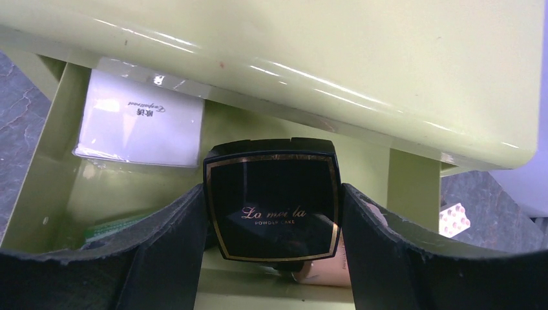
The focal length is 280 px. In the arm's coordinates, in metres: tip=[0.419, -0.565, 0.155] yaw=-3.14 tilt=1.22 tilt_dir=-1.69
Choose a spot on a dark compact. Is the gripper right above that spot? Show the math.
Dark compact: pixel (274, 194)
Where the gripper would land: (274, 190)
Gap right in the picture ≈ -0.006 m
Gap up in the picture ≈ -0.005 m
Picture right, in the arm's axes = (cos(yaw), sin(yaw)) = (cos(-3.14), sin(-3.14)) = (-1.000, -0.002)
Picture up, in the arm's axes = (-sin(yaw), cos(yaw)) = (0.002, -1.000)
Move = gap right × picture right + gap up × picture up = -0.006 × (-1.000, -0.002) + (-0.005) × (0.002, -1.000) = (0.006, 0.005) m
New position = tip + move = (0.419, -0.565) + (0.006, 0.005) = (0.425, -0.560) m
Length of the move = √(0.006² + 0.005²) = 0.008 m
Lined up (within 0.02 m)? 0.008 < 0.02, so yes
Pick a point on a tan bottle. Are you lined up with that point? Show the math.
Tan bottle: pixel (323, 271)
Where the gripper would land: (274, 190)
Gap right in the picture ≈ 0.041 m
Gap up in the picture ≈ -0.043 m
Picture right, in the arm's axes = (cos(yaw), sin(yaw)) = (cos(-3.14), sin(-3.14)) = (-1.000, -0.002)
Picture up, in the arm's axes = (-sin(yaw), cos(yaw)) = (0.002, -1.000)
Move = gap right × picture right + gap up × picture up = 0.041 × (-1.000, -0.002) + (-0.043) × (0.002, -1.000) = (-0.041, 0.043) m
New position = tip + move = (0.419, -0.565) + (-0.041, 0.043) = (0.378, -0.522) m
Length of the move = √((-0.041)² + 0.043²) = 0.059 m
Lined up (within 0.02 m)? 0.059 ≥ 0.02, so no
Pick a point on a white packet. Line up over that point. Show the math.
White packet: pixel (139, 119)
Where the gripper would land: (274, 190)
Gap right in the picture ≈ -0.071 m
Gap up in the picture ≈ 0.033 m
Picture right, in the arm's axes = (cos(yaw), sin(yaw)) = (cos(-3.14), sin(-3.14)) = (-1.000, -0.002)
Picture up, in the arm's axes = (-sin(yaw), cos(yaw)) = (0.002, -1.000)
Move = gap right × picture right + gap up × picture up = -0.071 × (-1.000, -0.002) + 0.033 × (0.002, -1.000) = (0.071, -0.033) m
New position = tip + move = (0.419, -0.565) + (0.071, -0.033) = (0.490, -0.598) m
Length of the move = √(0.071² + (-0.033)²) = 0.078 m
Lined up before the move (within 0.02 m)? 0.078 ≥ 0.02, so no
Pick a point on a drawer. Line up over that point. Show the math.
Drawer: pixel (52, 168)
Where the gripper would land: (274, 190)
Gap right in the picture ≈ -0.109 m
Gap up in the picture ≈ 0.009 m
Picture right, in the arm's axes = (cos(yaw), sin(yaw)) = (cos(-3.14), sin(-3.14)) = (-1.000, -0.002)
Picture up, in the arm's axes = (-sin(yaw), cos(yaw)) = (0.002, -1.000)
Move = gap right × picture right + gap up × picture up = -0.109 × (-1.000, -0.002) + 0.009 × (0.002, -1.000) = (0.109, -0.009) m
New position = tip + move = (0.419, -0.565) + (0.109, -0.009) = (0.528, -0.574) m
Length of the move = √(0.109² + (-0.009)²) = 0.109 m
Lined up before the move (within 0.02 m)? 0.109 ≥ 0.02, so no
